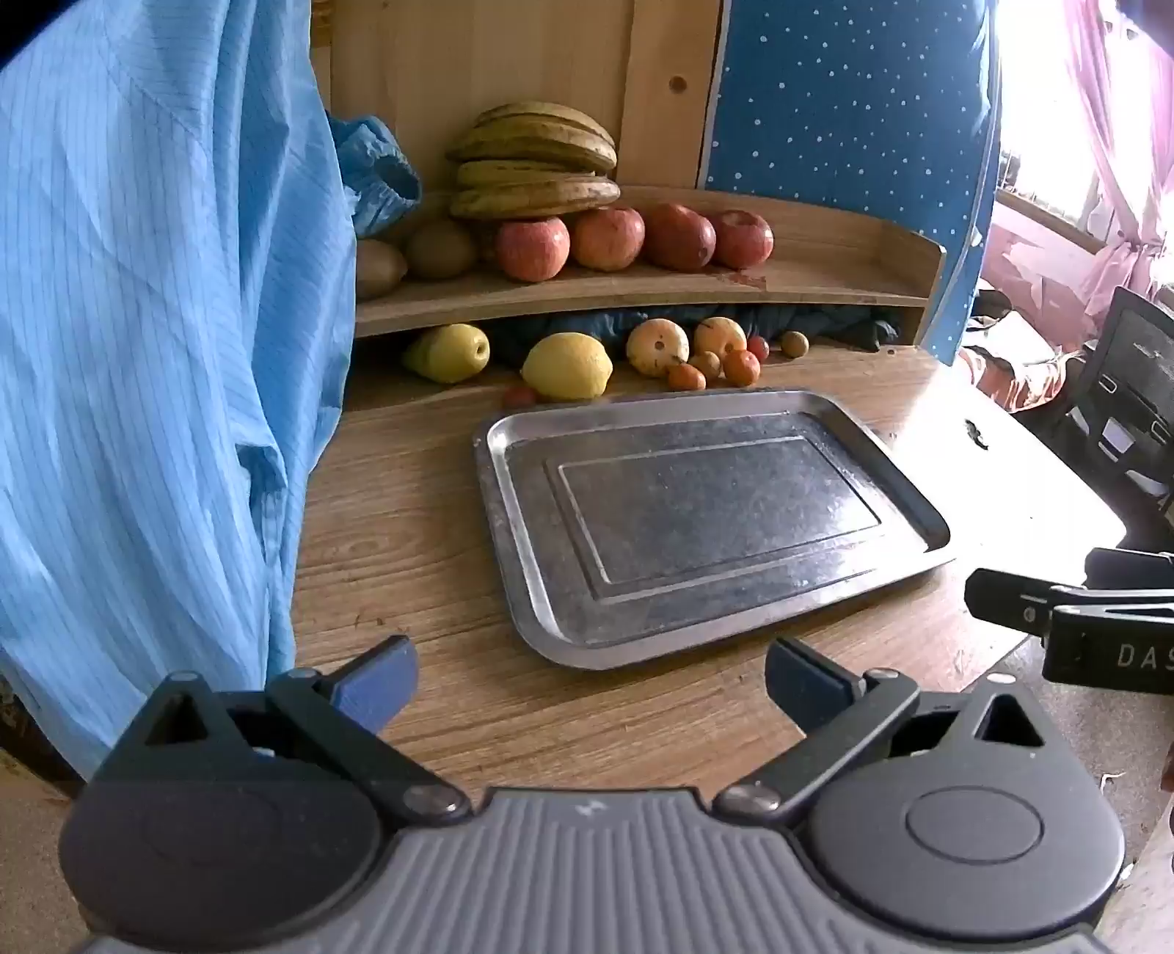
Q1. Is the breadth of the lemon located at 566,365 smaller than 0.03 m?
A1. no

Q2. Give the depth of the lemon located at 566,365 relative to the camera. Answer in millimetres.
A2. about 376 mm

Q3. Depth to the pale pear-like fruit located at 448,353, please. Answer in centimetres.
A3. about 38.9 cm

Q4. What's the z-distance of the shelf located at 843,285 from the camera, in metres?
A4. about 0.514 m

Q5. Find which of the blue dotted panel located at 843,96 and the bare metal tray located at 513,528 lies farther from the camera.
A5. the blue dotted panel

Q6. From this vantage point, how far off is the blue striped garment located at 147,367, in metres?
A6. about 0.140 m

